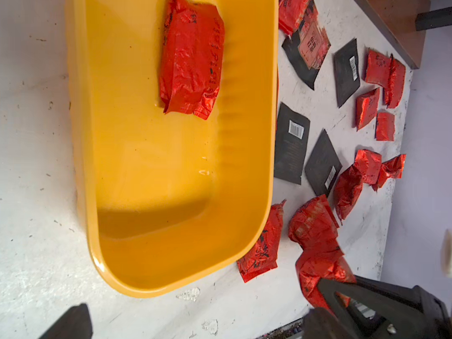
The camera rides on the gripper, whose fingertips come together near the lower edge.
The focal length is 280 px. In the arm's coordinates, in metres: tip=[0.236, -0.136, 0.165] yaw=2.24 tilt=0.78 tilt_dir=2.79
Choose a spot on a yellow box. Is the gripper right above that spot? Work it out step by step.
Yellow box: pixel (172, 176)
Where the gripper would land: (104, 247)
Error right in the picture ≈ 0.088 m
Error up in the picture ≈ 0.023 m
Picture right, in the arm's axes = (cos(yaw), sin(yaw)) = (cos(2.24), sin(2.24)) = (-0.620, 0.784)
Picture up, in the arm's axes = (-sin(yaw), cos(yaw)) = (-0.784, -0.620)
Move = error right · picture right + error up · picture up = 0.088 · (-0.620, 0.784) + 0.023 · (-0.784, -0.620) = (-0.073, 0.055) m
Target = tip + move = (0.236, -0.136) + (-0.073, 0.055) = (0.163, -0.081) m
Length of the move = √((-0.073)² + 0.055²) = 0.091 m
Lined up (within 0.02 m)? 0.091 ≥ 0.02, so no
